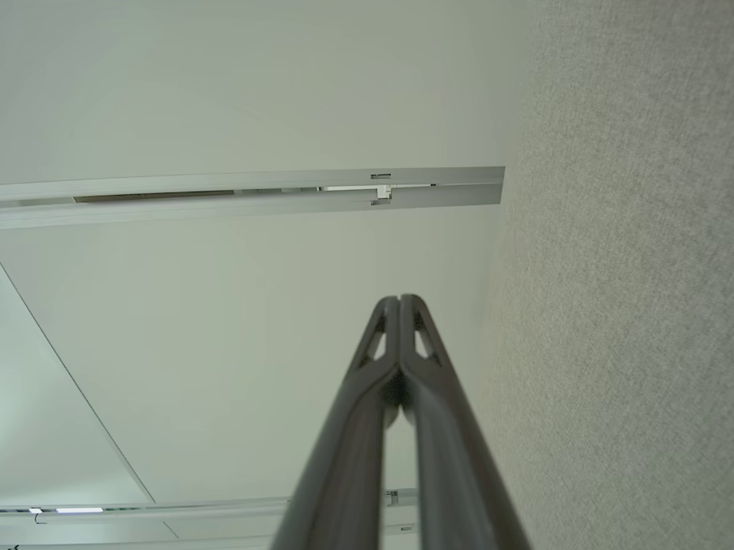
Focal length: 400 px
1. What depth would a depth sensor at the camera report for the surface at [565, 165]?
About 253 millimeters.
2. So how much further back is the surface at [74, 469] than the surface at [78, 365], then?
My estimate is 206 millimeters.
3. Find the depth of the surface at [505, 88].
I'd say 627 millimeters.
